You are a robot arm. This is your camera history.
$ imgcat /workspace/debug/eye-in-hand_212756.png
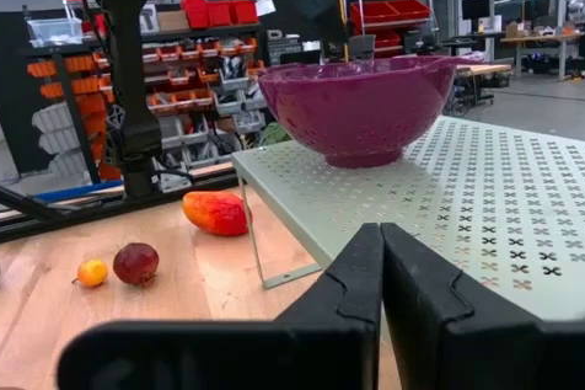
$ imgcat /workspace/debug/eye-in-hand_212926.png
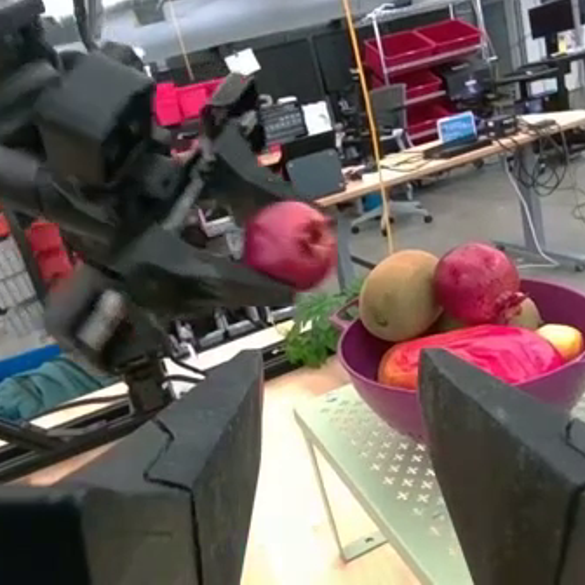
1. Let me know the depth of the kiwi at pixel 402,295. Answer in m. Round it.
Approximately 0.35 meters
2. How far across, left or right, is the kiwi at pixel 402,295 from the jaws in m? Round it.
Right by 0.06 meters
